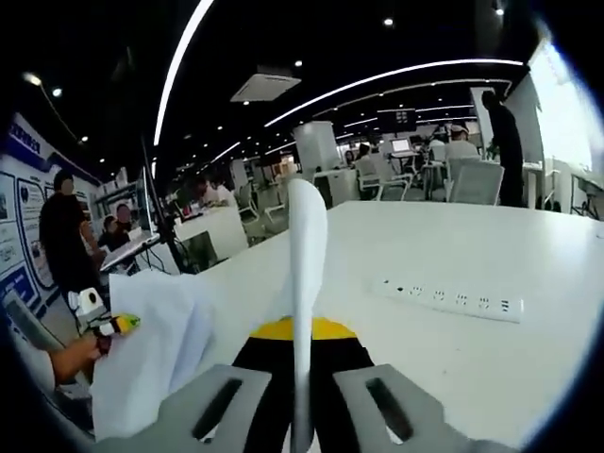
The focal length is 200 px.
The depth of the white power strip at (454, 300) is 9.1 inches.
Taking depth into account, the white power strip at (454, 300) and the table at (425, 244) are 8.3 inches apart.
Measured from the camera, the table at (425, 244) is 16.5 inches away.
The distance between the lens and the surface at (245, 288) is 16.9 inches.
